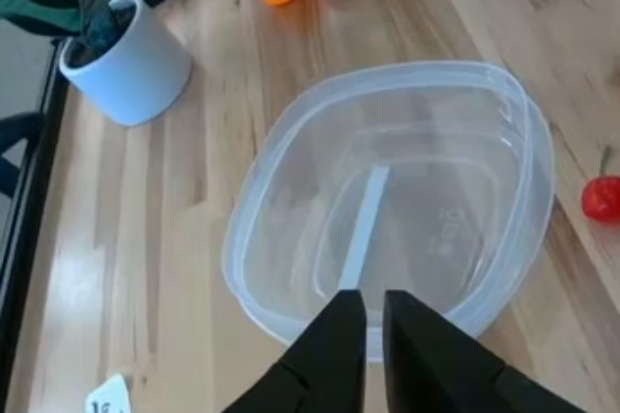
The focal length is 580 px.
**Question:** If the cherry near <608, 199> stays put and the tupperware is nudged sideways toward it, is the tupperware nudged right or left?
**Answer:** Right

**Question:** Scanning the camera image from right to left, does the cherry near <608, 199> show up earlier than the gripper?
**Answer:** Yes

